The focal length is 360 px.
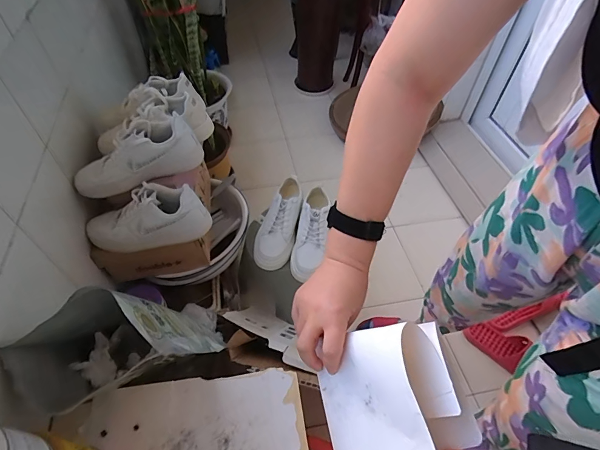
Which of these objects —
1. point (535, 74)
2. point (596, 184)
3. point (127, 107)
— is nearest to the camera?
point (535, 74)

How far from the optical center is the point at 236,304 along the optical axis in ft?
3.537

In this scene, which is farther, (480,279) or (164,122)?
(164,122)

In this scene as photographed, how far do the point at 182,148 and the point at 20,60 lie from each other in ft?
2.805

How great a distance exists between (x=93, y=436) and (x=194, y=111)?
2.120 feet

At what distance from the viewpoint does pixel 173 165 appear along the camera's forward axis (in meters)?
0.767

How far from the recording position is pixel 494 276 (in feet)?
1.973

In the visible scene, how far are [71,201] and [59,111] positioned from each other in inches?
10.06

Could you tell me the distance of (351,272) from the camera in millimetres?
427

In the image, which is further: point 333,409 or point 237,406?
point 237,406

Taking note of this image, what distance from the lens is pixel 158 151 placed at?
727mm

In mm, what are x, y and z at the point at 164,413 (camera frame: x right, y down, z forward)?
(-219, 305, 569)

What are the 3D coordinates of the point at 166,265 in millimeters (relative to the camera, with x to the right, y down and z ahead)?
(-326, 98, 861)

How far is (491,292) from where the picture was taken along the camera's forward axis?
0.638 metres

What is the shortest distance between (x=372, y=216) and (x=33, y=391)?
533 millimetres

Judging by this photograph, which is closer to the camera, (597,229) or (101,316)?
(597,229)

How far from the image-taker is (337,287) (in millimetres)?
415

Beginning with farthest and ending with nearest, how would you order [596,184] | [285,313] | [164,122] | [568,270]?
[285,313] → [164,122] → [568,270] → [596,184]

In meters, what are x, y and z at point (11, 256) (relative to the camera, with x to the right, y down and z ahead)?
(-0.445, 0.048, 0.531)

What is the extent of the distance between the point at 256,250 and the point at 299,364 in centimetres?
31.7

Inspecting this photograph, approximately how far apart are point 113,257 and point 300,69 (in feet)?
5.609

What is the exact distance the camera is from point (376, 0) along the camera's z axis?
2054 millimetres

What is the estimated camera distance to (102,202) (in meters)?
0.805
